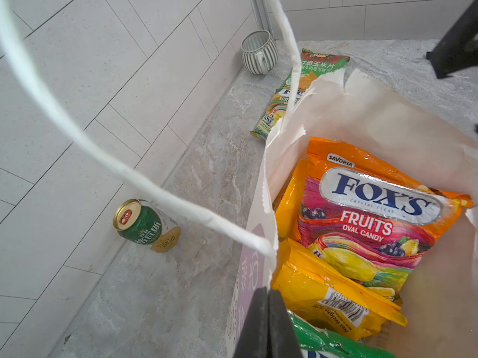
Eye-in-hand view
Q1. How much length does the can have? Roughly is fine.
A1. 12 centimetres

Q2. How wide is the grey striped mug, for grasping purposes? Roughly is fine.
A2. 10 centimetres

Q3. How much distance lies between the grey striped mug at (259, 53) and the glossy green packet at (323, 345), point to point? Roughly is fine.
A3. 61 centimetres

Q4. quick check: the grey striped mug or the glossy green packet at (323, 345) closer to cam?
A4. the glossy green packet

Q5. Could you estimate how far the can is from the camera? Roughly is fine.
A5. 39 centimetres

